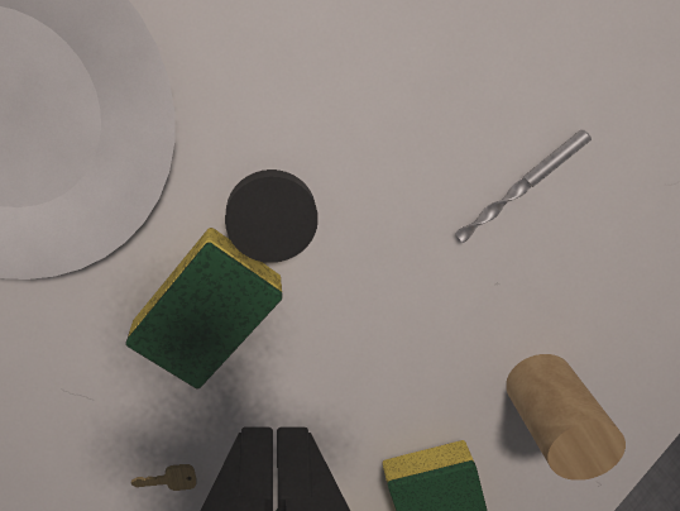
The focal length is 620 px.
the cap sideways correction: 0.1 centimeters left
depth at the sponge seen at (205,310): 37.1 centimeters
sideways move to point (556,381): 18.1 centimeters right
